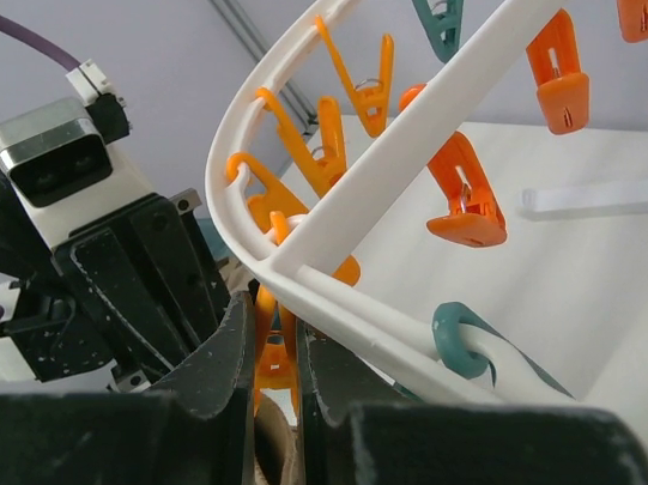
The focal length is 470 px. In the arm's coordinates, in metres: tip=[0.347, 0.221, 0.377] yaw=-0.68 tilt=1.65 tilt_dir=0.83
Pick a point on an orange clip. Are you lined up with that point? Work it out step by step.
Orange clip: pixel (552, 52)
Where the gripper would land if lowered straight down: (281, 302)
Error right in the picture ≈ 0.112 m
Error up in the picture ≈ 0.080 m
Picture right, in the arm's axes = (cos(yaw), sin(yaw)) = (cos(-0.68), sin(-0.68)) = (0.778, -0.629)
Picture up, in the arm's axes = (-sin(yaw), cos(yaw)) = (0.629, 0.778)
Move = error right · picture right + error up · picture up = 0.112 · (0.778, -0.629) + 0.080 · (0.629, 0.778) = (0.137, -0.008) m
New position = tip + move = (0.347, 0.221) + (0.137, -0.008) = (0.484, 0.213) m
Distance to move = √(0.137² + (-0.008)²) = 0.137 m
Lined up (within 0.02 m)? 0.137 ≥ 0.02, so no
